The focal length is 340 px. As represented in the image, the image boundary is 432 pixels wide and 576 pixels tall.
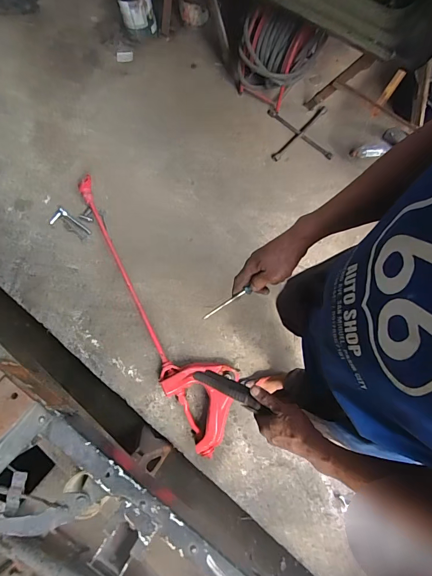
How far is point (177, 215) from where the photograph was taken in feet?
4.949

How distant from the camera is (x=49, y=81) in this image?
1.663 metres

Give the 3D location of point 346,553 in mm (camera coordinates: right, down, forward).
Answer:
(442, 897, 1154)

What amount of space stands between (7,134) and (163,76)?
784 mm

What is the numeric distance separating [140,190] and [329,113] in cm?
94.5

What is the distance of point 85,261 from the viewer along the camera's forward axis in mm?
1455

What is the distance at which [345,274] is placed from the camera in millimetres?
397

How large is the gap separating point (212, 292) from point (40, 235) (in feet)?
2.560

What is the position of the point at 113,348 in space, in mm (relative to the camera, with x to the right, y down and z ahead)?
(-411, 244, 1369)

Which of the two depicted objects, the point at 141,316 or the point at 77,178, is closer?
the point at 141,316

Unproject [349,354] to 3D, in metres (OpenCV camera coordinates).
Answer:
(0.148, 0.074, 0.379)

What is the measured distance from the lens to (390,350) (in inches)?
12.00

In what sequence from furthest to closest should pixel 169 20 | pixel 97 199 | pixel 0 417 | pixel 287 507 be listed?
pixel 169 20 > pixel 97 199 > pixel 287 507 > pixel 0 417

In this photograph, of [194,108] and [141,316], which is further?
[194,108]

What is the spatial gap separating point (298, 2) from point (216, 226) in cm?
80.4

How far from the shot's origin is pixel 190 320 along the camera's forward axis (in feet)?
4.574

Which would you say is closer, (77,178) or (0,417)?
(0,417)

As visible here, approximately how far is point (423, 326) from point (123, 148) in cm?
158.0

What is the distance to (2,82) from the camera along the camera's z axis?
5.445 ft

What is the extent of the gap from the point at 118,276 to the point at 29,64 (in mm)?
1220

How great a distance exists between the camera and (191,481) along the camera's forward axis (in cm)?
135.8

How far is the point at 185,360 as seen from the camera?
1354mm

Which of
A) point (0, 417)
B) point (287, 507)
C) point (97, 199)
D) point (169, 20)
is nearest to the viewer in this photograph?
point (0, 417)
